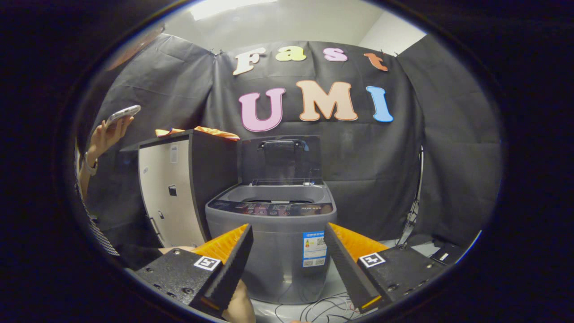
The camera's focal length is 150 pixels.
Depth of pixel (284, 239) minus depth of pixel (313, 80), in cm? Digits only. -41.8
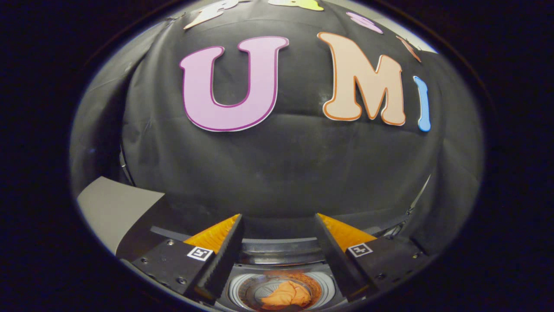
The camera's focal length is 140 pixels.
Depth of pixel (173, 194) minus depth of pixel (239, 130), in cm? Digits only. 5.9
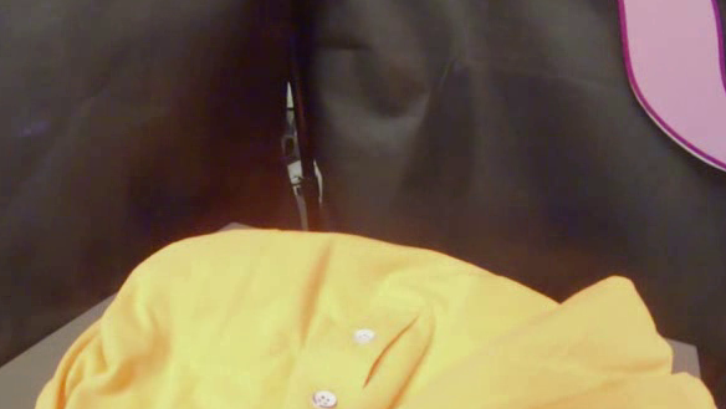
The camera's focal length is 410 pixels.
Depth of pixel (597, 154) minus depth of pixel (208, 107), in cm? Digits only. -9.4
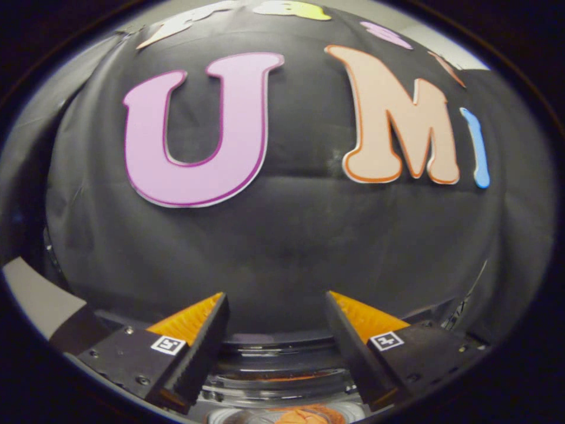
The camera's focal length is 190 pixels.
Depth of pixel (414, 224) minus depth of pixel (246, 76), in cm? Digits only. 8.2
